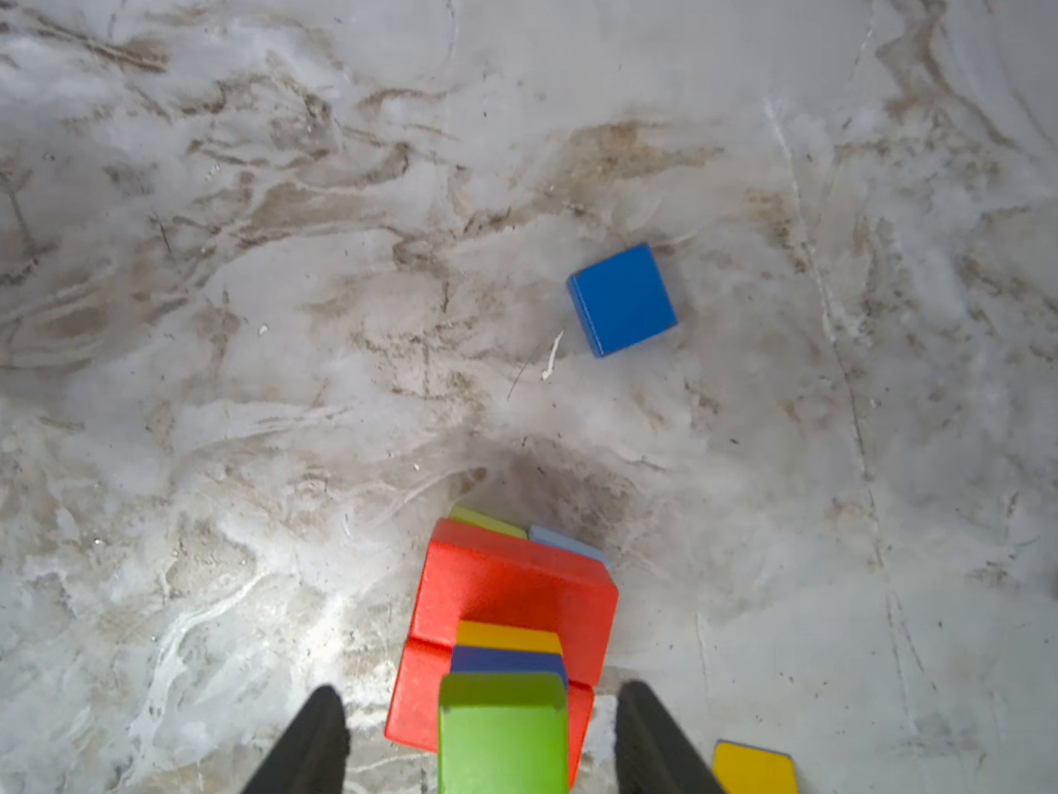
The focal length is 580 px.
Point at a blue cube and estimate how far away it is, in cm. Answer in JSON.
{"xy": [622, 299], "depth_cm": 20.2}
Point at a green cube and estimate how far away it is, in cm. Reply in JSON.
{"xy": [502, 714], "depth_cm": 12.4}
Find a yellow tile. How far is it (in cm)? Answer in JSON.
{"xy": [753, 773], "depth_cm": 21.1}
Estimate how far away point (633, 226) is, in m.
0.22
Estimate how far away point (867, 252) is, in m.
0.21
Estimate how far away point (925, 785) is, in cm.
21.6
